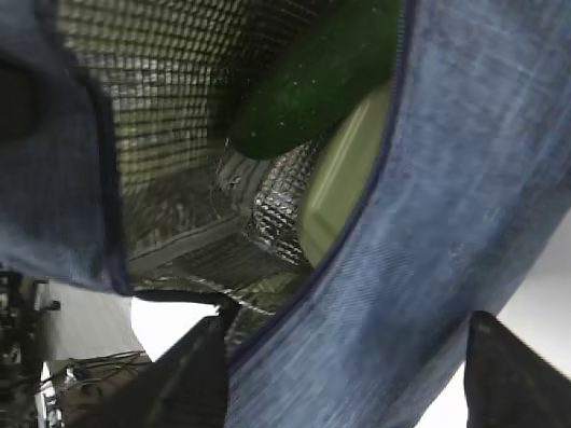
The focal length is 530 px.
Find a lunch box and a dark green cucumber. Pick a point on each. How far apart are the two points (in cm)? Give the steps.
Lunch box: pixel (345, 178), depth ~ 25.6 cm
Dark green cucumber: pixel (314, 76), depth ~ 23.1 cm
Difference across the image ~ 4.4 cm
Depth difference = 25.6 - 23.1 = 2.5 cm
Distance = sqrt(difference across the image**2 + depth difference**2) = sqrt(4.4**2 + 2.5**2) = 5.1 cm
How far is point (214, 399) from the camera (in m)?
0.108
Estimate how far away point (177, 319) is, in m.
0.571
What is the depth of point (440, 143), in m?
0.114
